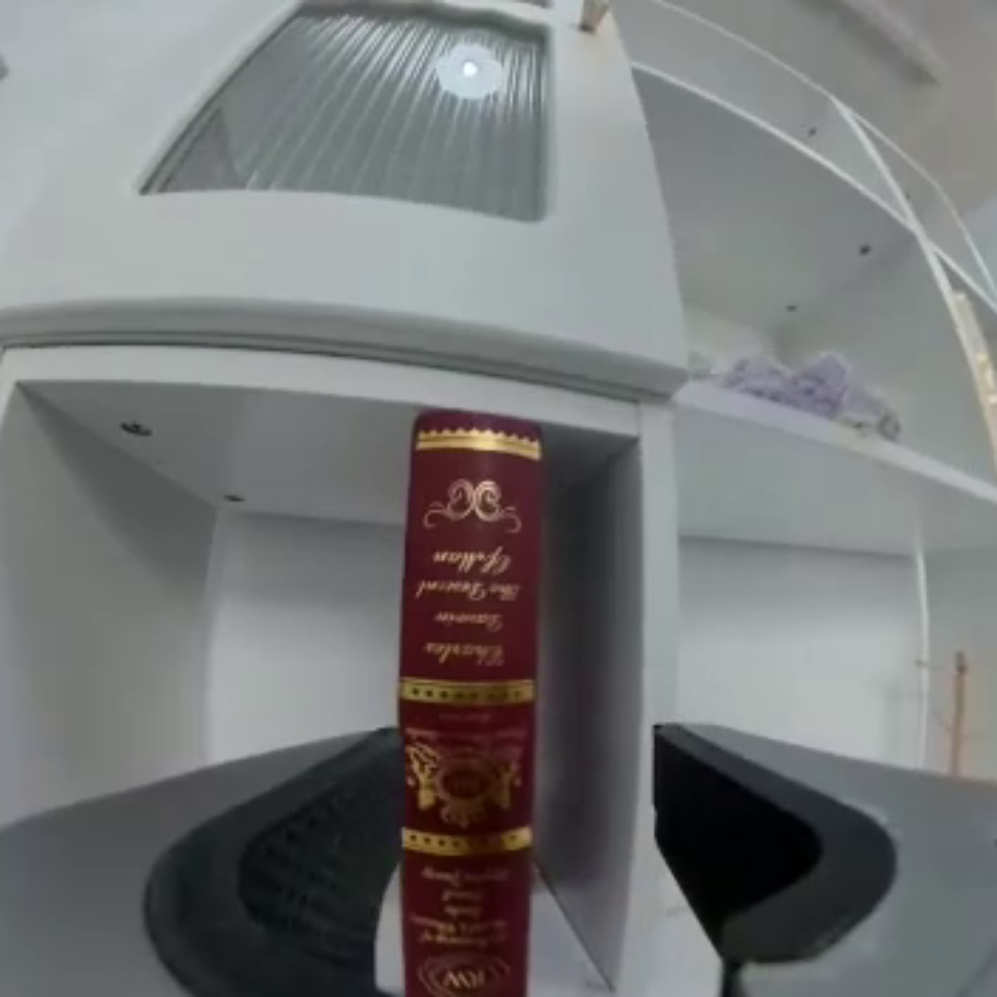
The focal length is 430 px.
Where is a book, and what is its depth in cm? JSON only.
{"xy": [474, 712], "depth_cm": 12.0}
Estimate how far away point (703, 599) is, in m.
0.438
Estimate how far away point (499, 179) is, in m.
0.159
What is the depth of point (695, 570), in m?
0.442
